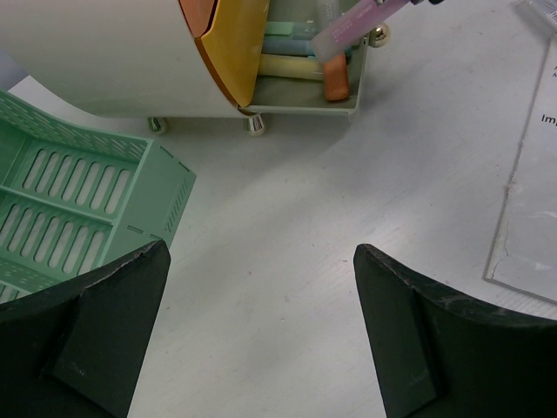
fingertip-to-purple highlighter distance: 22.5 centimeters
